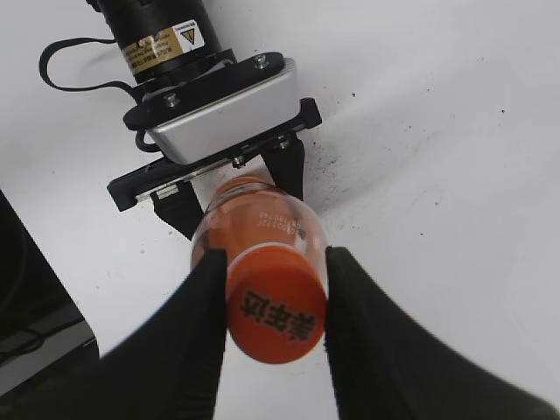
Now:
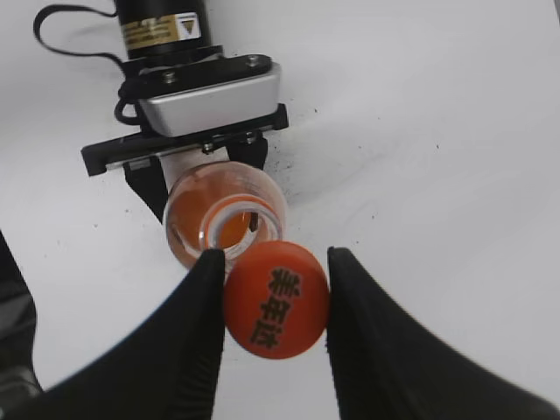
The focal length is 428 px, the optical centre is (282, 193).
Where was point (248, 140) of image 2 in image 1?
[282, 145]
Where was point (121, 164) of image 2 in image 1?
[149, 194]
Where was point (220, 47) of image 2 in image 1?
[228, 52]
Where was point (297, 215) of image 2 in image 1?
[350, 213]
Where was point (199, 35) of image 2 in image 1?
[203, 43]
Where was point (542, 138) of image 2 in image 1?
out of view
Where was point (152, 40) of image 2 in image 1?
[155, 59]
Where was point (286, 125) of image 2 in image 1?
[319, 122]
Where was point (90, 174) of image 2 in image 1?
[120, 209]
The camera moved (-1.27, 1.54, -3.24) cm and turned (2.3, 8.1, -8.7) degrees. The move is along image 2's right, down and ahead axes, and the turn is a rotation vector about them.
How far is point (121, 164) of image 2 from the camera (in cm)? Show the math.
Match in image 1: (149, 194)
Lens distortion: small
Without the rotation = (149, 194) rotated by (-2.3, -8.1, 8.7) degrees = (80, 186)
Shift in x = 80 − 121 = -41 px
Pixels from centre = 80 − 282 = -202 px
Depth = (focal length × move right − pixels from centre × move ahead) ÷ shift = (428 × (-1.27) − (-202) × (-3.24)) ÷ (-41) = (-543.56 − 654.48) ÷ (-41) = -1198.04 ÷ (-41) = 29.2 cm
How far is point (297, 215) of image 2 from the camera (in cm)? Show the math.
Match in image 1: (350, 213)
Lens distortion: small
Without the rotation = (350, 213) rotated by (-2.3, -8.1, 8.7) degrees = (284, 235)
Shift in y = 235 − 215 = 20 px
Pixels from centre = 235 − 193 = 42 px
Depth = (focal length × move down − pixels from centre × move ahead) ÷ shift = (428 × 1.54 − 42 × (-3.24)) ÷ 20 = (659.12 − (-136.08)) ÷ 20 = 795.2 ÷ 20 = 39.8 cm
